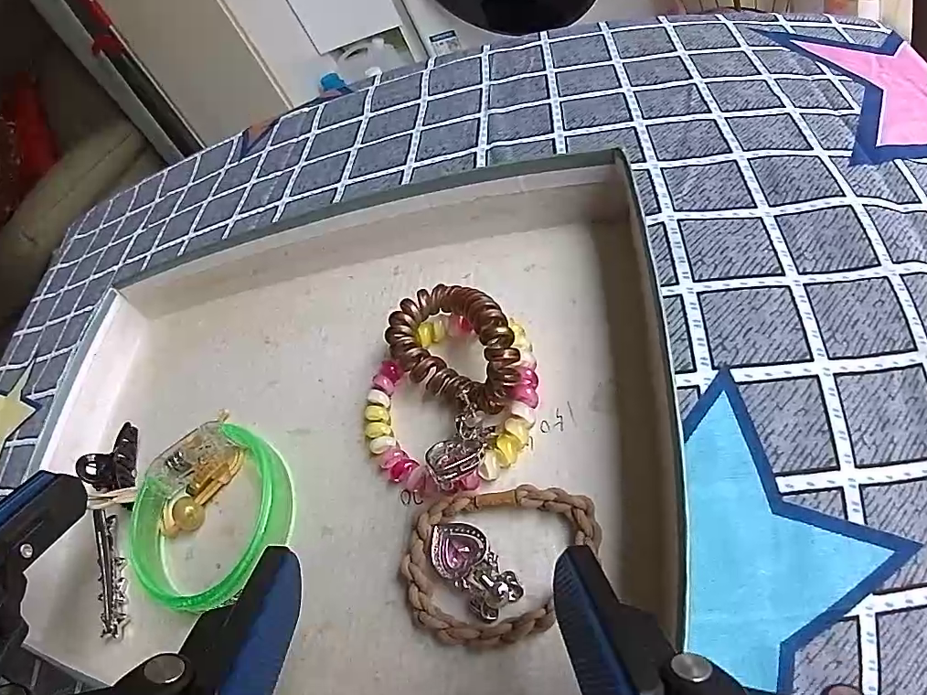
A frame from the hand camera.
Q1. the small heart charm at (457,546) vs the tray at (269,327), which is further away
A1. The tray

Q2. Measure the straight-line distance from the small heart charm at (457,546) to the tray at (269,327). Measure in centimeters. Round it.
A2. 15 centimeters

